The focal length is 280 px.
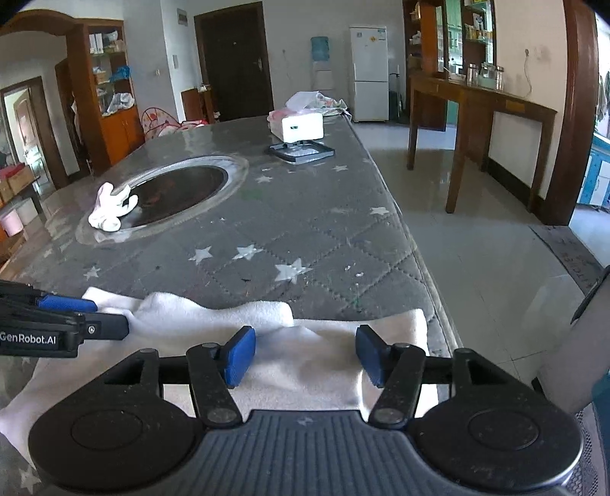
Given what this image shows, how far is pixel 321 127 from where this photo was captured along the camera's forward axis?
1.692 ft

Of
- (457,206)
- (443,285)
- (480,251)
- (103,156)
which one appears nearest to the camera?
(443,285)

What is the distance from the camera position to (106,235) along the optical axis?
0.316m

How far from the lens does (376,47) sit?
9.117 feet

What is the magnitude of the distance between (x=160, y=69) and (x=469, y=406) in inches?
155.33

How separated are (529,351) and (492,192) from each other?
1.399 metres

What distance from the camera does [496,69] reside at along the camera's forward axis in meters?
1.249

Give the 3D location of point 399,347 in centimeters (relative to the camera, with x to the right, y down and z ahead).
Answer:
(3.3, 2.9, 9.1)

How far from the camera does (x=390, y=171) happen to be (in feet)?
6.841

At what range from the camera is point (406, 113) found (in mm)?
3454

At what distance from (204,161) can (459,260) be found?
1.201m

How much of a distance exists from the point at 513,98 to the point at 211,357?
1791 millimetres

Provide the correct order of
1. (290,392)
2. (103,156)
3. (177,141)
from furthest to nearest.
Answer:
(103,156) → (177,141) → (290,392)

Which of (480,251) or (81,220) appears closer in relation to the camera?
(81,220)

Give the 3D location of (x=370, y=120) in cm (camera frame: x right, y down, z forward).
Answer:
(91.0, -196.7, 347.6)

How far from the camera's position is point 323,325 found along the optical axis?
0.166 meters

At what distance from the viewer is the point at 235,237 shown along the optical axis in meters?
0.274

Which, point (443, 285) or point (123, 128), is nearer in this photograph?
point (443, 285)

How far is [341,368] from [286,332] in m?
0.042

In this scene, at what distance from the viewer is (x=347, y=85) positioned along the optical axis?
3.432 m

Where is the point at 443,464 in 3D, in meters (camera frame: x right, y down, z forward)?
(0.025, 0.037, 0.037)

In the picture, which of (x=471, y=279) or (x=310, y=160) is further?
(x=471, y=279)

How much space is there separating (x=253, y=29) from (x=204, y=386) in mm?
4605
